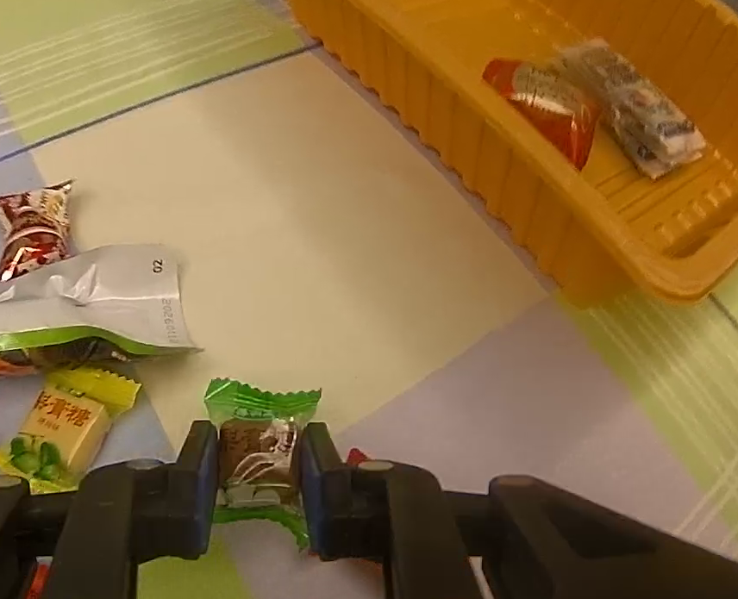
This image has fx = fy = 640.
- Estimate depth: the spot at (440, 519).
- Roughly 87 mm
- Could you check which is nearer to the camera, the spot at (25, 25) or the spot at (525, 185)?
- The spot at (525, 185)
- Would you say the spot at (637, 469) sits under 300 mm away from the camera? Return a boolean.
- True
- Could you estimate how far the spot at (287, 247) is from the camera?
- Roughly 235 mm
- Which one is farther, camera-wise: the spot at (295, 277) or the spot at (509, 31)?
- The spot at (509, 31)
